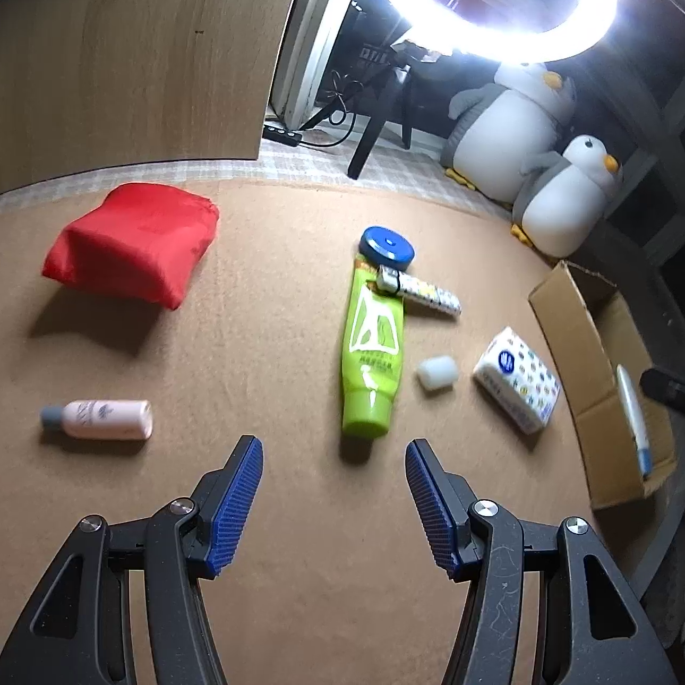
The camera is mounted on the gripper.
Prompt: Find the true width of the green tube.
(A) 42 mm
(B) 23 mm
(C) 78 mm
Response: (A) 42 mm

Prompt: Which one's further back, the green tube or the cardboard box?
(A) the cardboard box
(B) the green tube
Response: (A) the cardboard box

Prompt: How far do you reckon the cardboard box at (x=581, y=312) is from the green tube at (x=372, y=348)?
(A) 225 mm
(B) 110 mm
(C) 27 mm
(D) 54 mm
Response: (A) 225 mm

